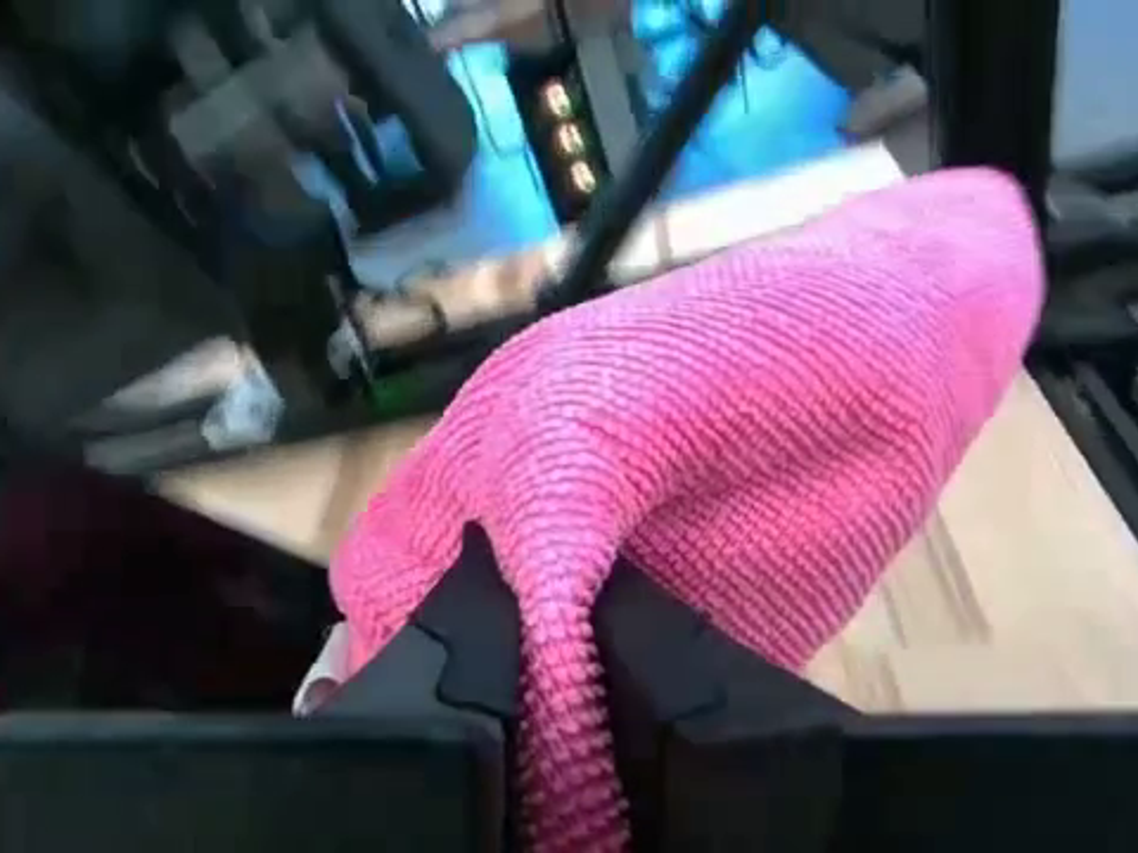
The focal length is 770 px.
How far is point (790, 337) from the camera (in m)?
0.103
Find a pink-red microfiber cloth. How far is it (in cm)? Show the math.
Location: (745, 439)
Opposite edges: (546, 321), (865, 594)
Apparent span = √((865 - 546)² + (594 - 321)²) = 420 px
Real span ≈ 5.8 cm
Depth = focal length × real span / apparent span = 770 × 5.8 / 420 = 10.6 cm
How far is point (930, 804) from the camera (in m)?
0.037
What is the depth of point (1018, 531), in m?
0.266
